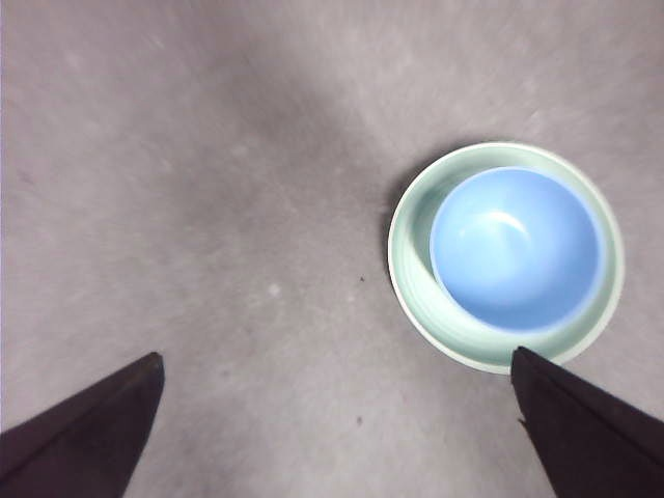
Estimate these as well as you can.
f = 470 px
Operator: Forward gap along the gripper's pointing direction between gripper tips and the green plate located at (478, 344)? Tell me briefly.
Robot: 238 millimeters more.
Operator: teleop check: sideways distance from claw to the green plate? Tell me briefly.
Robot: Estimate: 115 millimeters to the right.
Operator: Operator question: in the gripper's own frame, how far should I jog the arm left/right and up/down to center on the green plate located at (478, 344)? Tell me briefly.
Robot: Move 115 millimeters to the right and 142 millimeters down.
